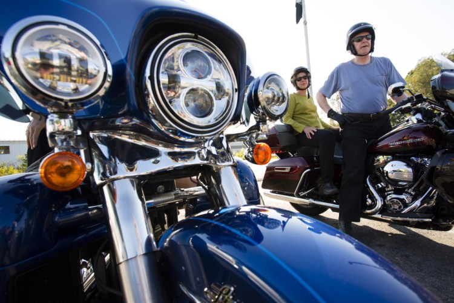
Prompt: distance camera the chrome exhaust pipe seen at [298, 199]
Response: 10.3 feet

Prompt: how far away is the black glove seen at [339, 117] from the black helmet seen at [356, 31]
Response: 2.3 feet

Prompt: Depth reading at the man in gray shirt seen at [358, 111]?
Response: 9.5 feet

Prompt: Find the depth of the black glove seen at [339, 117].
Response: 9.3 feet

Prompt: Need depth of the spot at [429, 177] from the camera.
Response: 7.9 feet

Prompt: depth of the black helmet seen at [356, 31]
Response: 9.4 feet

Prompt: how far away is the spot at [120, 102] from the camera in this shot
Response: 4.1 feet

